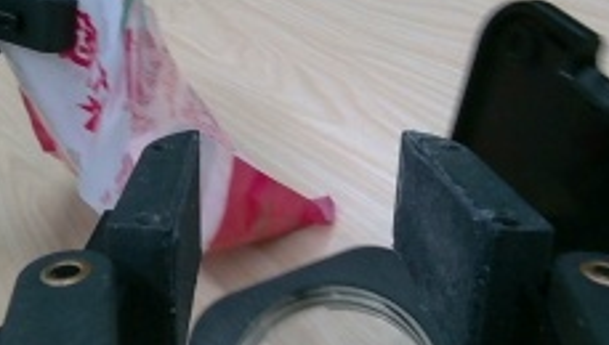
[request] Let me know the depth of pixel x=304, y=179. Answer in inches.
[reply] It's about 12.7 inches away.
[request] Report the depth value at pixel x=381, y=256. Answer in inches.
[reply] It's 7.1 inches away.
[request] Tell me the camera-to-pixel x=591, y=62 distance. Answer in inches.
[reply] Depth: 4.7 inches.
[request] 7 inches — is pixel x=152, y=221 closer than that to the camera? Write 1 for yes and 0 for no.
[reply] 1
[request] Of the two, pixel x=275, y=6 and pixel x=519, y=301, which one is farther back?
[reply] That's pixel x=275, y=6.
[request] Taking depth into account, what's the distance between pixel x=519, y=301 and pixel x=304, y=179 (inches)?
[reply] About 9.9 inches.
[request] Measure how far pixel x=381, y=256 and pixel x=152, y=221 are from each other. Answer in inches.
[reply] Approximately 4.6 inches.
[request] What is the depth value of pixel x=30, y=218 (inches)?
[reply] About 13.1 inches.
